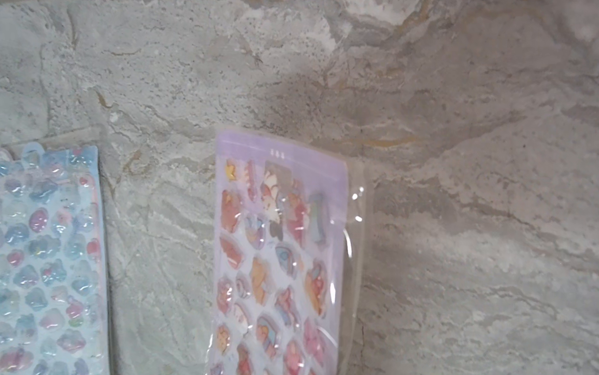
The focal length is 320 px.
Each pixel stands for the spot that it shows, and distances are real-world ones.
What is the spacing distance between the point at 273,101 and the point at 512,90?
11.4 cm

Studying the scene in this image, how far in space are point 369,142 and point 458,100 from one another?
4.4 centimetres

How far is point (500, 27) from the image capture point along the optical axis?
5.52 inches

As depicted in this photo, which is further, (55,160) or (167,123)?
(55,160)

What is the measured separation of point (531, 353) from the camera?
12.2cm

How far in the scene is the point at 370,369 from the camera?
0.14 meters

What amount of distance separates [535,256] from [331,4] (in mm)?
148

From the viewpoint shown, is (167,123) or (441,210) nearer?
(441,210)

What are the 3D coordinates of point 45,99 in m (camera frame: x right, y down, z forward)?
(-0.158, -0.050, 0.229)

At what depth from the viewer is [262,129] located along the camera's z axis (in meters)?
0.17

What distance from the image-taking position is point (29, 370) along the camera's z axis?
0.703 ft

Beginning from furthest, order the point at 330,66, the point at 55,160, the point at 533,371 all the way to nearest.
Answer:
the point at 55,160, the point at 330,66, the point at 533,371

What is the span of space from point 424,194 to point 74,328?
0.22 metres

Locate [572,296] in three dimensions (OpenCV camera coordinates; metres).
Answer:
(0.116, 0.043, 0.119)

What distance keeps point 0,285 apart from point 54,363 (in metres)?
0.06

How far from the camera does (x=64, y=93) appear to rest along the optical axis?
0.22 metres

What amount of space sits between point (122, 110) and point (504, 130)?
0.21 m

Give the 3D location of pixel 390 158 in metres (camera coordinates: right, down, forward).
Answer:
(0.044, -0.013, 0.151)

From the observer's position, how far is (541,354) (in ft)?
0.40

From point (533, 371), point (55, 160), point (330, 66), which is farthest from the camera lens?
point (55, 160)

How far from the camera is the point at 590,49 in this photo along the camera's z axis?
12.7 centimetres

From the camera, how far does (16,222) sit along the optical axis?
22.8 cm
